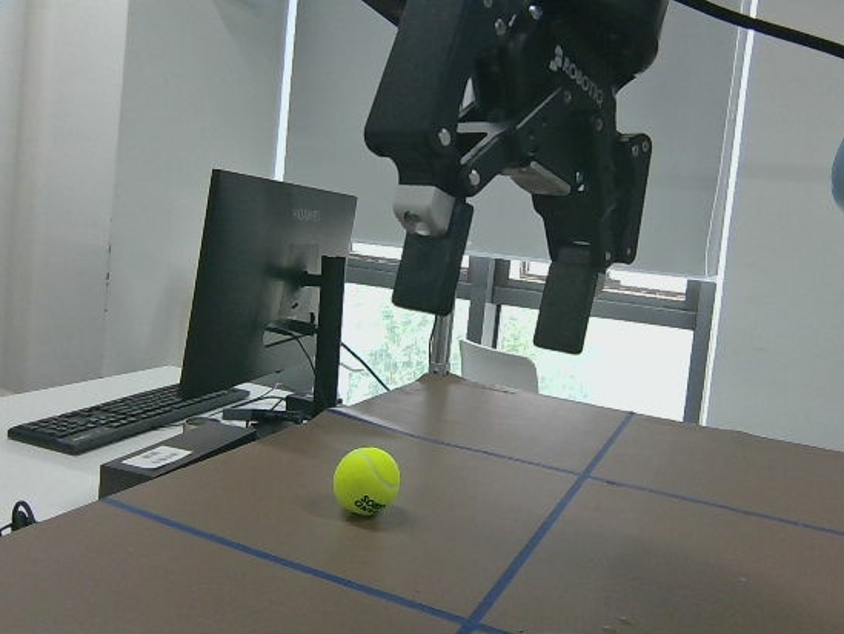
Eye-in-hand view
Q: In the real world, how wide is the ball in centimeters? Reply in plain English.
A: That'd be about 6.6 cm.
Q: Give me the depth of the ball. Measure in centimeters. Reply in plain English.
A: The camera is 72.3 cm from the ball.
